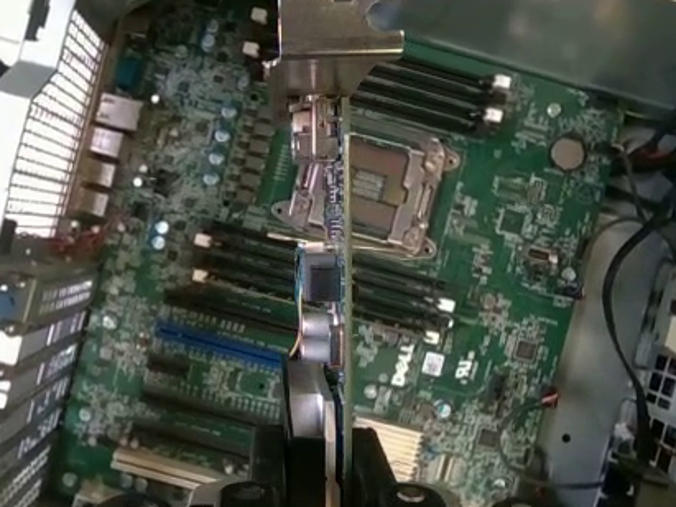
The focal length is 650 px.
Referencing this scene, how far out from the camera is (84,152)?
1.150 feet

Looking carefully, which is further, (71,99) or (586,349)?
(586,349)

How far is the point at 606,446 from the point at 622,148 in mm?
187

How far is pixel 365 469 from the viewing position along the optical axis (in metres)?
0.136

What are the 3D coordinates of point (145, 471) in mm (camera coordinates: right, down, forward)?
(-114, 129, 376)

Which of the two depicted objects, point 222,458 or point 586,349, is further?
point 586,349

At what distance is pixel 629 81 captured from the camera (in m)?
0.384

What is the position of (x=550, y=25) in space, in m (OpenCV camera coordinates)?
(0.104, -0.113, 0.332)

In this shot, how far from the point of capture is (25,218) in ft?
0.947

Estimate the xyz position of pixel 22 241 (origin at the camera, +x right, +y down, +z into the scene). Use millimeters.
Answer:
(-150, -6, 295)

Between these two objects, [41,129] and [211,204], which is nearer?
[41,129]

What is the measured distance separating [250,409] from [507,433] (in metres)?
0.159

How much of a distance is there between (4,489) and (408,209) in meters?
0.266

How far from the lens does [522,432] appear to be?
16.28 inches

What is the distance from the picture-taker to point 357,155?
39.2cm

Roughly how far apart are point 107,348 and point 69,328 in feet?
0.120

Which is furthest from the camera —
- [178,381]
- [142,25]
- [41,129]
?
[178,381]

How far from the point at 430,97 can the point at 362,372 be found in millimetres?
171

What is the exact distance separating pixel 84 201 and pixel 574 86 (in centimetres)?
30.1

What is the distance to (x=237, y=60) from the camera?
0.385 metres

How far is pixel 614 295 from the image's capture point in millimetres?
428

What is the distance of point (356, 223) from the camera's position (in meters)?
0.396

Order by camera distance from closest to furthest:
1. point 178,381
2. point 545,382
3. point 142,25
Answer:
1. point 142,25
2. point 178,381
3. point 545,382
